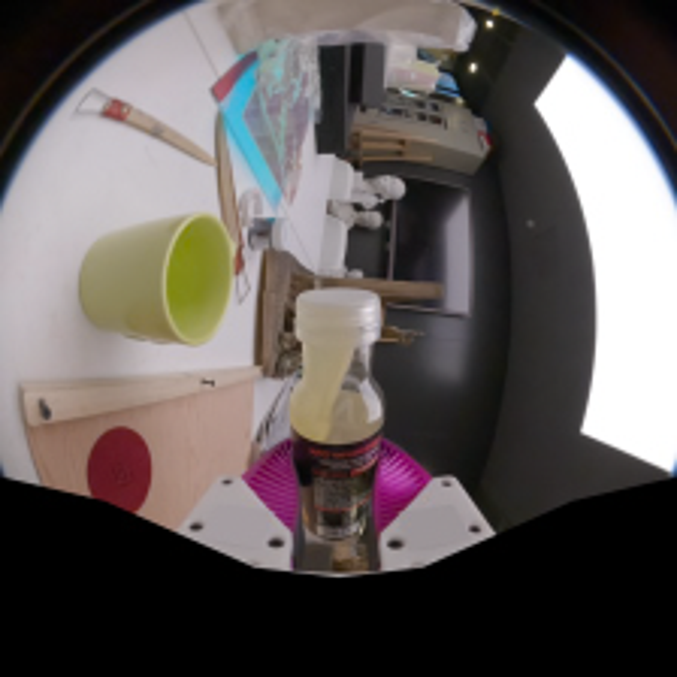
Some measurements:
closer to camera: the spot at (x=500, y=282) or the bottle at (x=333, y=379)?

The bottle at (x=333, y=379)

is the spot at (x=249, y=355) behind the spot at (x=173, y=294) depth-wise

Yep

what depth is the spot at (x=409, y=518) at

About 0.073 metres

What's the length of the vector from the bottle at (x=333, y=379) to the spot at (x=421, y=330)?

About 2.574 metres

